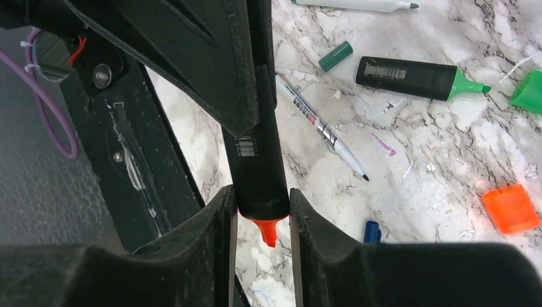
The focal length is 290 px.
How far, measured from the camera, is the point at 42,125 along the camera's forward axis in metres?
0.396

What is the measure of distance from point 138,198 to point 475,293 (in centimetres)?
36.0

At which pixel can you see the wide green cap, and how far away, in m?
[537, 93], 0.198 m

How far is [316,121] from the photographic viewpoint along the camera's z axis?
0.258 metres

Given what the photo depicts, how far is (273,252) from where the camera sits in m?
0.284

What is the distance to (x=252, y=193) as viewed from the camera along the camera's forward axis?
0.133 m

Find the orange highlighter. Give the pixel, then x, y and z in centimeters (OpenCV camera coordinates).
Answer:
(260, 156), at (-0.5, 0.1, 12.5)

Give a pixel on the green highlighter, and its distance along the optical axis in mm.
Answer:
(414, 77), 225 mm

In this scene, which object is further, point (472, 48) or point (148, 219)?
point (148, 219)

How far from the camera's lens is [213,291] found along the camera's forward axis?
0.078m

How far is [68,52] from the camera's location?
0.376 meters

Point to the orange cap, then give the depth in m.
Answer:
[510,208], 0.204 m

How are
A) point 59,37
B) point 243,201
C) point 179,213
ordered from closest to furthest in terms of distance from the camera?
point 243,201
point 179,213
point 59,37

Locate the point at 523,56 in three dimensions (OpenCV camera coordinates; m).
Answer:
(0.191, -0.074, 0.212)

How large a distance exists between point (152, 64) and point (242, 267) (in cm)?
24.4

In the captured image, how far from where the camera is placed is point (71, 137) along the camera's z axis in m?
0.374

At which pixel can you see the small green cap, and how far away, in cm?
(336, 56), 25.3 cm

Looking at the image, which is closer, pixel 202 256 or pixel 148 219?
pixel 202 256

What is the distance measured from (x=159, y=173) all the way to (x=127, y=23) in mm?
250

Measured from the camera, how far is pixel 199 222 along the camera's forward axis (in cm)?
9.5

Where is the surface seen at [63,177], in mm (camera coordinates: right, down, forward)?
(-280, 33, 384)

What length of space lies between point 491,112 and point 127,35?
0.831ft

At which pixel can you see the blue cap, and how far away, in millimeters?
(371, 231), 243 millimeters
